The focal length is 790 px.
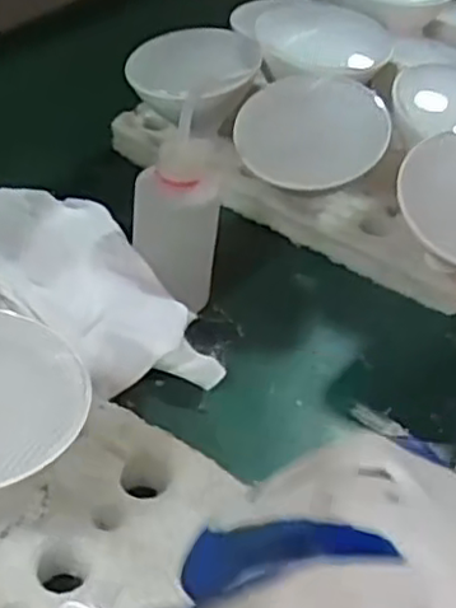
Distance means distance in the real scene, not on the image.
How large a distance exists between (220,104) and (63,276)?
222mm

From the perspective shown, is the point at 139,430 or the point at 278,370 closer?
the point at 139,430

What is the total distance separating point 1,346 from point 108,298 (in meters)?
0.150

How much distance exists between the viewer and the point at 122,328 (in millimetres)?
534

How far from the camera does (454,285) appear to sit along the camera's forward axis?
0.638 m

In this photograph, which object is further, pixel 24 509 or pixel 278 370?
pixel 278 370

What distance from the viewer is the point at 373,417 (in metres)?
0.549

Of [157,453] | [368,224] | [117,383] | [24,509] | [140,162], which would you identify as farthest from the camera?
[140,162]

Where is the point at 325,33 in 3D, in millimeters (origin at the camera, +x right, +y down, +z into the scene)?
(89, -250, 740)

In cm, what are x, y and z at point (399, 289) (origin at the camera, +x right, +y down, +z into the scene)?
(13.9, -1.2, 66.6)

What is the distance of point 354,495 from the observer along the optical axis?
0.223 metres

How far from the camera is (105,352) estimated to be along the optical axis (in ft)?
1.755

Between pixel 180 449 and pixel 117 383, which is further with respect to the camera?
pixel 117 383

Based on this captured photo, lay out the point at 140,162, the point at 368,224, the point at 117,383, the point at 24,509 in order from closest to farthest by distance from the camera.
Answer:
the point at 24,509
the point at 117,383
the point at 368,224
the point at 140,162

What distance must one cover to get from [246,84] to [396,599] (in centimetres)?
54.0

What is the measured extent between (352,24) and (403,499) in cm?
62.1

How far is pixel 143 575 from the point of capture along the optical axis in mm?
387

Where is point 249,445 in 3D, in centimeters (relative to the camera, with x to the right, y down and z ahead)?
(1.3, 9.4, 52.6)

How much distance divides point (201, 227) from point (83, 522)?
0.778 feet

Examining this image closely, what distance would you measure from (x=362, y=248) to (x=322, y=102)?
0.123m

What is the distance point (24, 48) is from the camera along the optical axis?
1.228 m

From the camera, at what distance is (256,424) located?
0.533 metres

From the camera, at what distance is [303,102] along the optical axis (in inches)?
25.10
